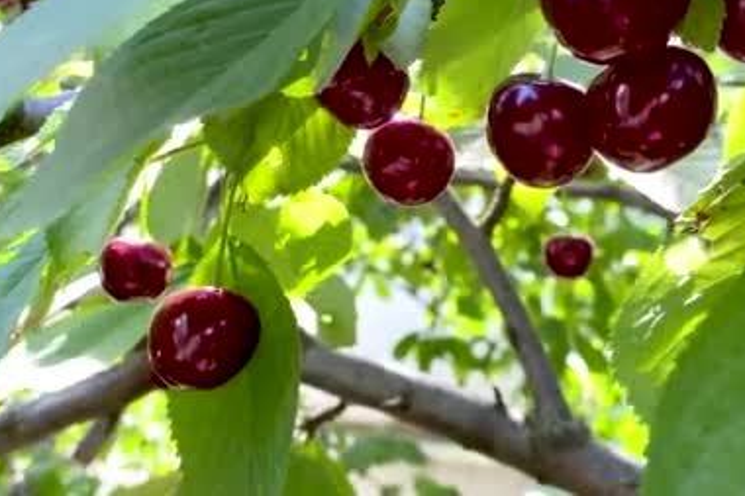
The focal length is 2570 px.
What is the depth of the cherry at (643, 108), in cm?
41.2
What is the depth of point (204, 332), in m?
0.467
